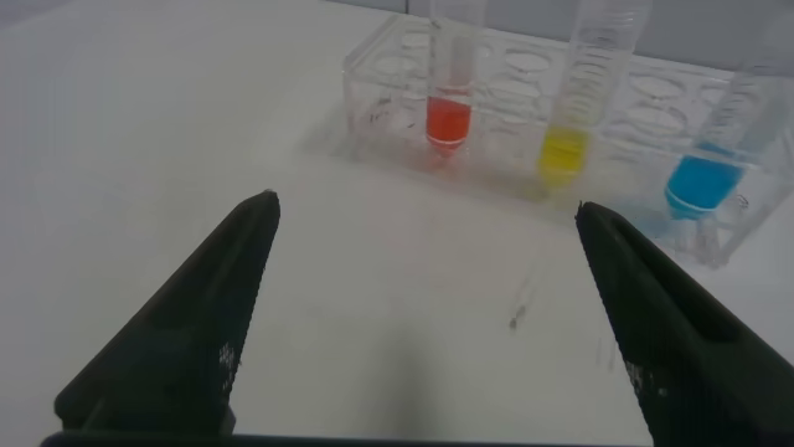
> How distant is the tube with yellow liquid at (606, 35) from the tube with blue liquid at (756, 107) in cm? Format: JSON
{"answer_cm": 7.8}
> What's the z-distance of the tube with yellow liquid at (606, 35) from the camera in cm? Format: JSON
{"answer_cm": 19.1}
